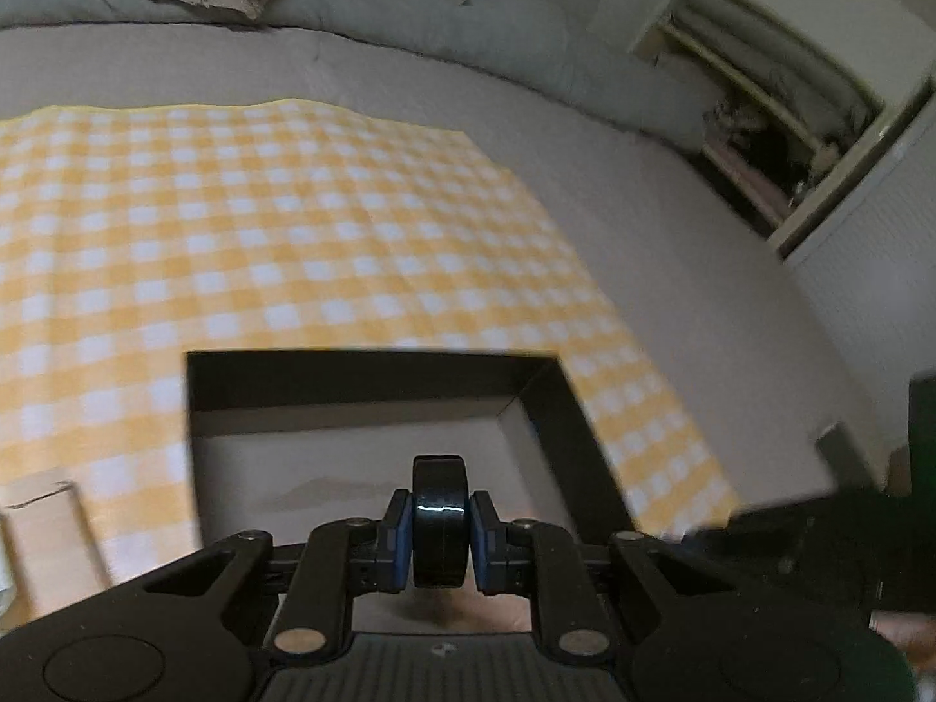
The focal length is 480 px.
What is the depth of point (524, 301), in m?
0.410
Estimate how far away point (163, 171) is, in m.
0.307
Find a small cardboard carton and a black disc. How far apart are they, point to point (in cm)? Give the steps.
Small cardboard carton: pixel (54, 538), depth ≈ 14.1 cm
Black disc: pixel (439, 516), depth ≈ 13.1 cm
Difference across the image ≈ 16.0 cm
Depth difference = 14.1 - 13.1 = 1.0 cm
Straight-line distance = sqrt(difference across the image^2 + depth difference^2) = sqrt(16.0^2 + 1.0^2) = 16.0 cm
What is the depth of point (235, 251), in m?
0.296
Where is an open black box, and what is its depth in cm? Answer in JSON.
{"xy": [373, 374], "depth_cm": 22.5}
